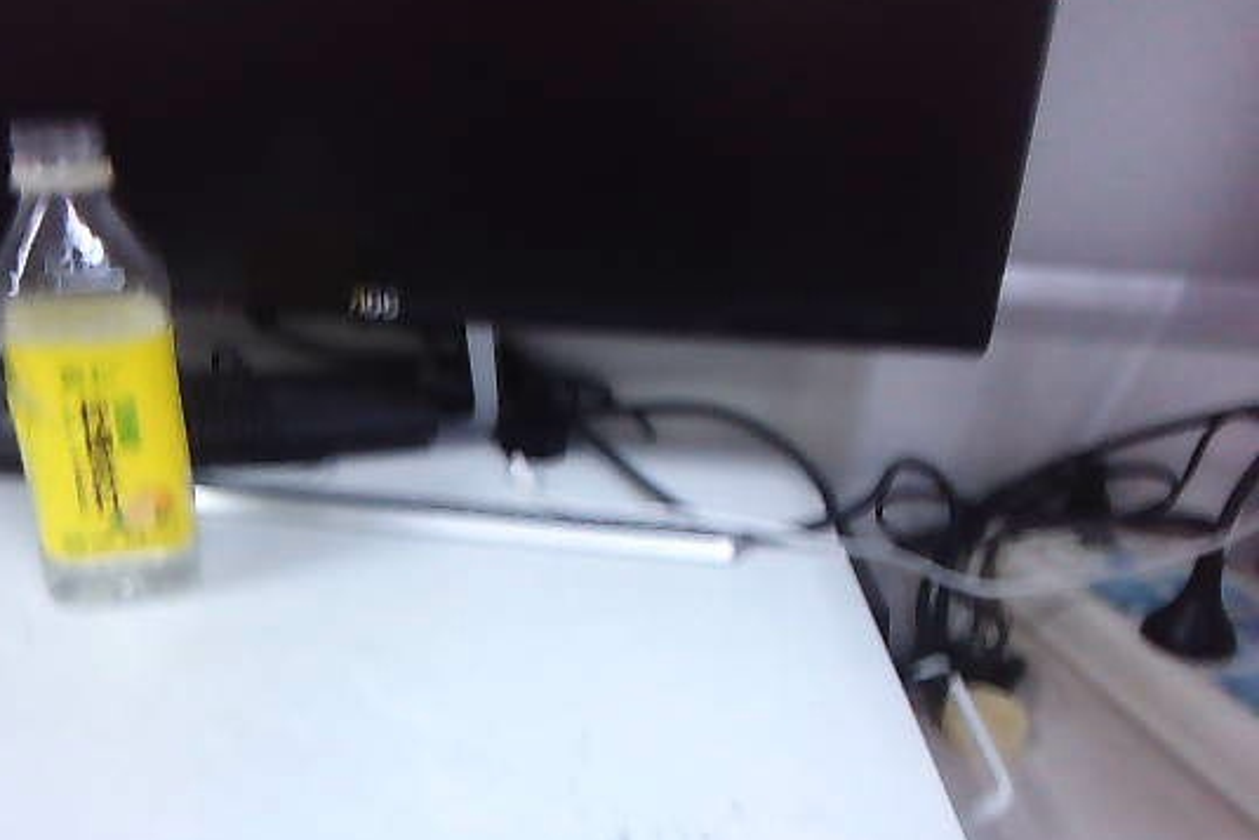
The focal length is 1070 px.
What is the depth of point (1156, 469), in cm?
56.6
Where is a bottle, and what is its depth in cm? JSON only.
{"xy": [78, 285], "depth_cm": 35.4}
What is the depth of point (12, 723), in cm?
33.5
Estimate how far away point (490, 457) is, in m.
0.565
